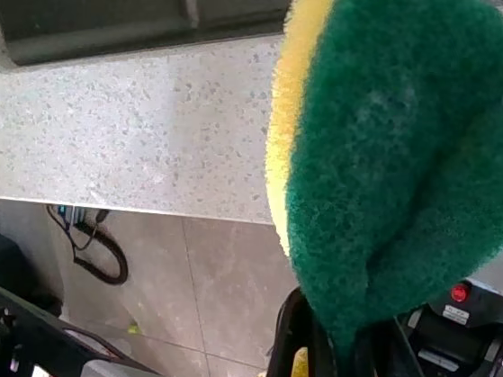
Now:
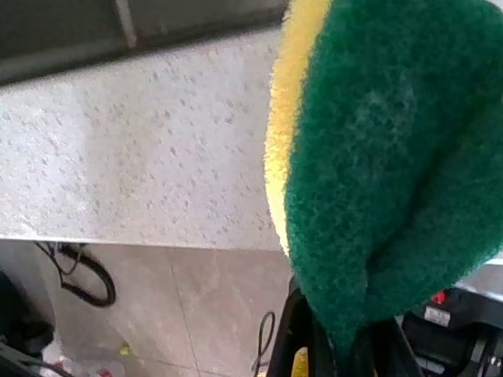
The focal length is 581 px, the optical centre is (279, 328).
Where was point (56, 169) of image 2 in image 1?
[136, 141]
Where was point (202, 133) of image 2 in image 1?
hidden
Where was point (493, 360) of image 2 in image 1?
out of view
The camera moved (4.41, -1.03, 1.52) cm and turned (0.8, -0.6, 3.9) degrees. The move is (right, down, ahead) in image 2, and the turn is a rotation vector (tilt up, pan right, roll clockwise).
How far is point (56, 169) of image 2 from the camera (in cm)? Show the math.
In image 1: (136, 141)
Lens distortion: small
Corrected for the turn = (136, 141) rotated by (-0.8, 0.6, -3.9) degrees = (131, 160)
Parallax in x = 131 - 56 = 75 px
Pixels from centre = 131 - 279 = -148 px
Depth = (focal length * move right - pixels from centre * move ahead) / parallax = (581 * 4.41 - (-148) * 1.52) / 75 = (2562.21 - (-224.96)) / 75 = 2787.17 / 75 = 37.2 cm
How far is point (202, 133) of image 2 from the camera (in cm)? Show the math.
In image 1: hidden, so can't triangulate
Depth by eye: about 29.4 cm
